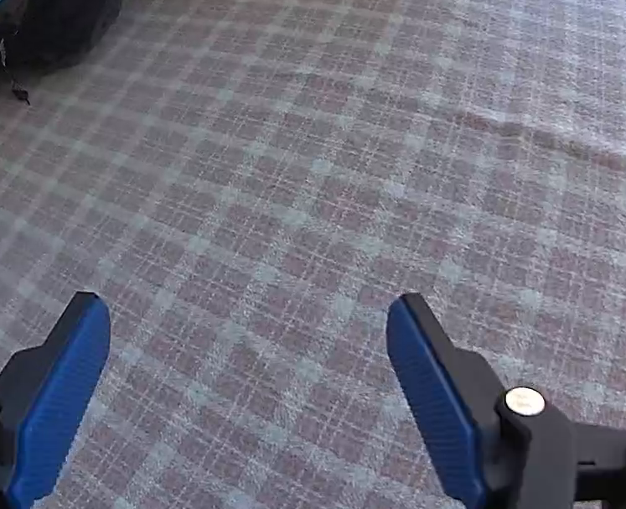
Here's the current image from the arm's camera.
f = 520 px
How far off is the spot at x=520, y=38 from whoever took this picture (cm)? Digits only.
34.7

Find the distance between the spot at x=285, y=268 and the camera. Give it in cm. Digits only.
29.0

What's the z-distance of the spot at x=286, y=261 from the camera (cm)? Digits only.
29.2

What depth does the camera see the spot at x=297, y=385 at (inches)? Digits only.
10.0

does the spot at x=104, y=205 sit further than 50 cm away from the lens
No

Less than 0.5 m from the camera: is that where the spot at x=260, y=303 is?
Yes

